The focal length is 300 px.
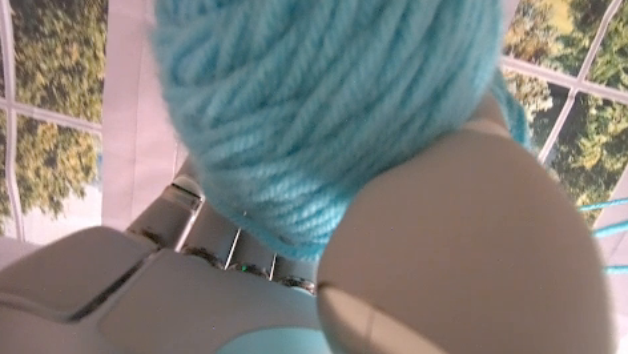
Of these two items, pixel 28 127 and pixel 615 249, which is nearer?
pixel 28 127

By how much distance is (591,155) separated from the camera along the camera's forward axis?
1.481 feet

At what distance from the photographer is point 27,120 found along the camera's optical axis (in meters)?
0.379

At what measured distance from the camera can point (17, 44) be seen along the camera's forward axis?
1.174ft

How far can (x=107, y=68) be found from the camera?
37.3cm

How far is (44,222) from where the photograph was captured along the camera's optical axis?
1.368 ft

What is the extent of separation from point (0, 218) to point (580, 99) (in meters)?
0.845

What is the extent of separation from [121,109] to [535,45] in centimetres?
54.0

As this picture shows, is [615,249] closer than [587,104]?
No

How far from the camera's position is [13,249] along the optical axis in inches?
16.68

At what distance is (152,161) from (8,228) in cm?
26.3

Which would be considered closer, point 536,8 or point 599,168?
point 536,8

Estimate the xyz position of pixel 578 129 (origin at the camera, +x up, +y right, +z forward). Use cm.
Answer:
(5.6, 35.3, 44.2)

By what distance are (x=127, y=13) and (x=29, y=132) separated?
0.209 metres

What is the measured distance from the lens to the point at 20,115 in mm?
377

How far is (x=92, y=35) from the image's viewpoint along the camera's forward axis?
1.193ft

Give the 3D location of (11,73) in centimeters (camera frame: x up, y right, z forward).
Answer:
(12.7, -40.3, 36.5)

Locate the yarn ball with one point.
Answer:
(327, 83)
